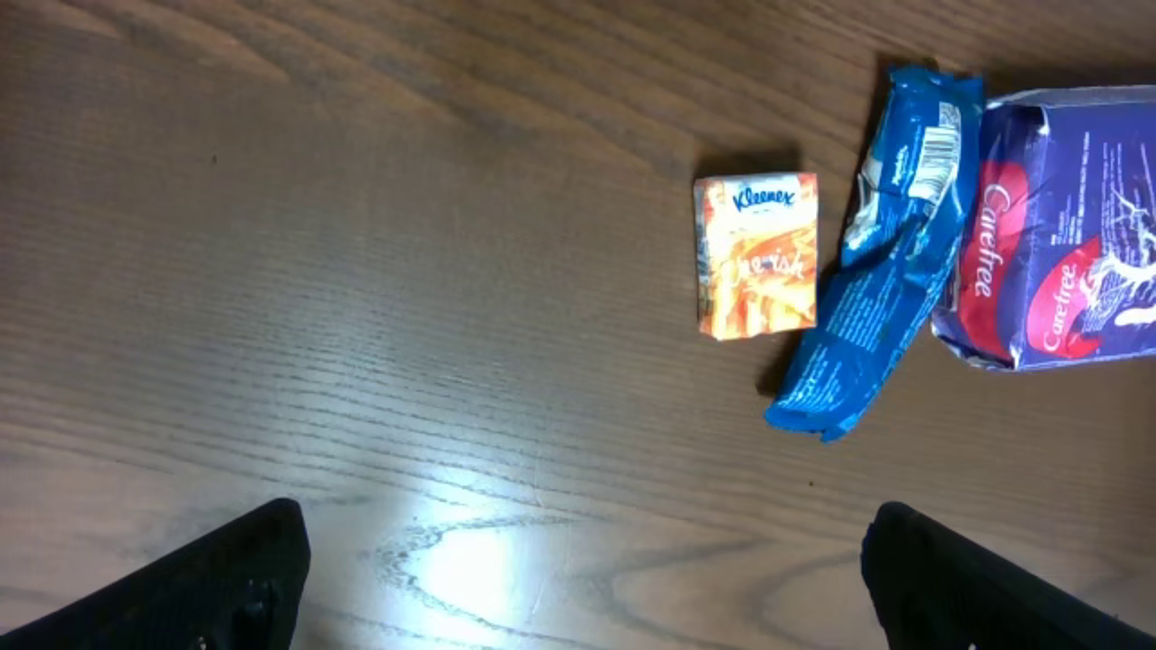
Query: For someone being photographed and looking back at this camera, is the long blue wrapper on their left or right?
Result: Left
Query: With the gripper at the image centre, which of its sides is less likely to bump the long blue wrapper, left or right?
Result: Left
